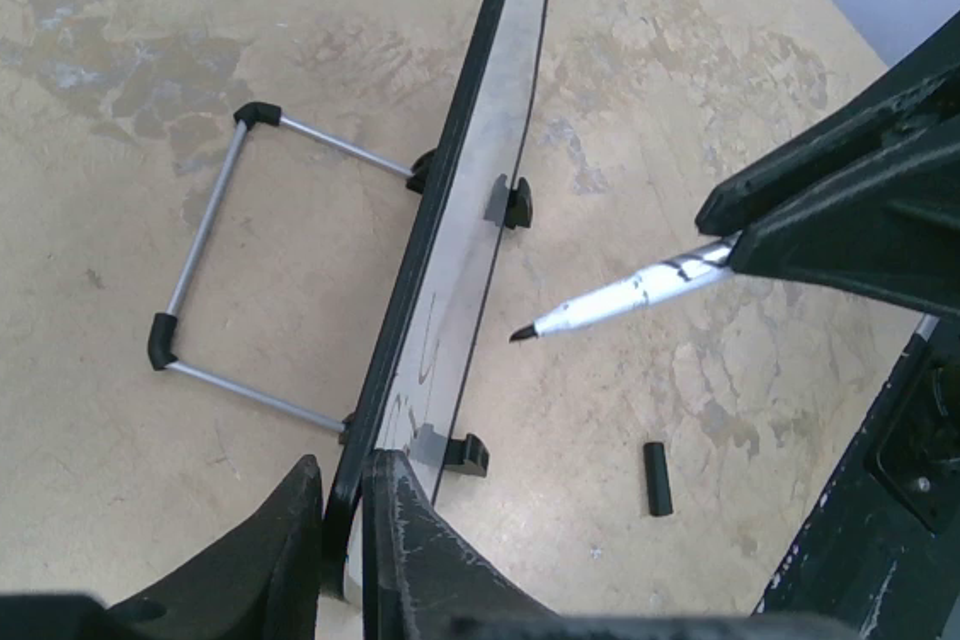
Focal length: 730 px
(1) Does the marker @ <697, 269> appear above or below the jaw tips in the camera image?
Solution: above
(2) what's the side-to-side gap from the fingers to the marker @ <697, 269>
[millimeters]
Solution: 81 millimeters right
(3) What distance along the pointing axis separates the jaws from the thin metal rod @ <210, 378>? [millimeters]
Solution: 134 millimeters
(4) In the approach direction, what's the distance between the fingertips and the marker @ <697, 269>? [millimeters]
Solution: 50 millimeters
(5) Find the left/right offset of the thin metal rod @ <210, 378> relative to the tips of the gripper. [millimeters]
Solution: 77 millimeters left
